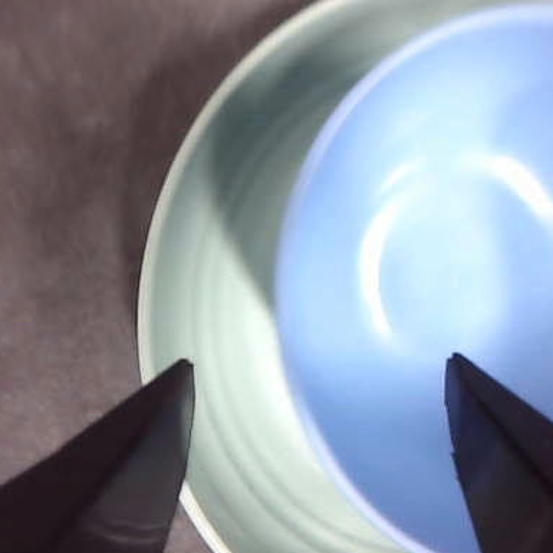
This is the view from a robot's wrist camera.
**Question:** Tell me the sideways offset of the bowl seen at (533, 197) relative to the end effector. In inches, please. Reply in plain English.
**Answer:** My estimate is 2.7 inches right.

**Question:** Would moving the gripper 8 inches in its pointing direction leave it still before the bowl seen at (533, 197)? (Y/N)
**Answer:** N

